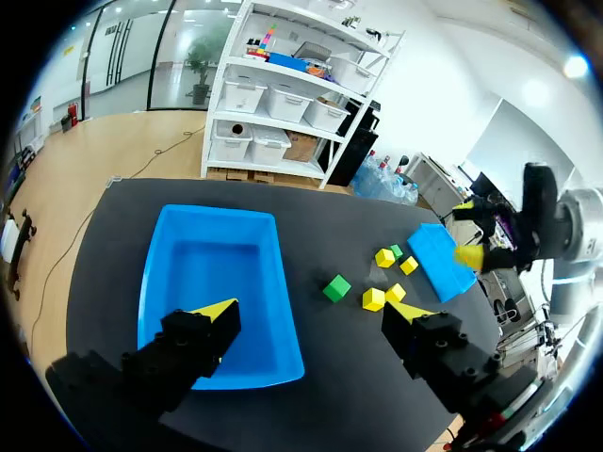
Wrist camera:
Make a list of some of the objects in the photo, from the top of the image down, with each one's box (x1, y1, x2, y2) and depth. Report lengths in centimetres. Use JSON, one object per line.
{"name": "white plastic storage bin", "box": [329, 56, 376, 94], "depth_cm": 107.1}
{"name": "white storage shelf", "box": [226, 56, 366, 103], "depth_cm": 114.9}
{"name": "white plastic storage bin", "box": [221, 75, 268, 113], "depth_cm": 103.0}
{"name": "white plastic storage bin", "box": [268, 84, 313, 122], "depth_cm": 117.3}
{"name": "white plastic storage bin", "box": [304, 98, 350, 133], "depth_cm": 132.3}
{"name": "white storage shelf", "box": [214, 104, 344, 143], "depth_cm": 117.2}
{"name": "white plastic storage bin", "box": [210, 121, 253, 161], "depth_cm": 126.1}
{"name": "white plastic storage bin", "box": [250, 125, 291, 166], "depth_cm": 137.9}
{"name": "white storage shelf", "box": [207, 153, 324, 180], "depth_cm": 175.3}
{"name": "large blue plastic tray", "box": [138, 205, 304, 390], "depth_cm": 26.9}
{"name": "large blue plastic tray", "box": [408, 223, 477, 302], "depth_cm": 46.2}
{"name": "yellow cube", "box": [375, 249, 396, 268], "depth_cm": 40.5}
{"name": "yellow cube", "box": [399, 256, 418, 275], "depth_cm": 42.7}
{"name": "green cube", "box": [323, 275, 351, 302], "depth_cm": 30.5}
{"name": "yellow cube", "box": [384, 283, 406, 303], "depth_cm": 34.3}
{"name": "yellow cube", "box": [363, 288, 385, 312], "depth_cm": 31.3}

